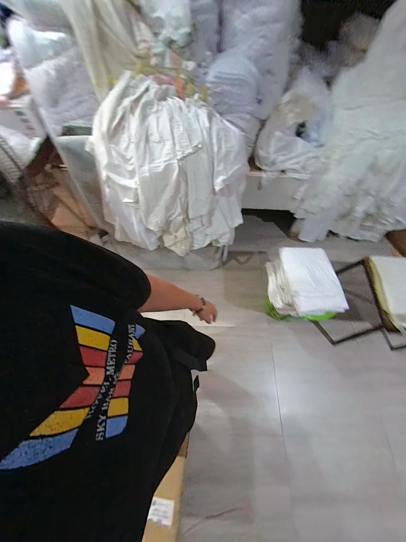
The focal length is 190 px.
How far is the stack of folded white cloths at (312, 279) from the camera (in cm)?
105.2
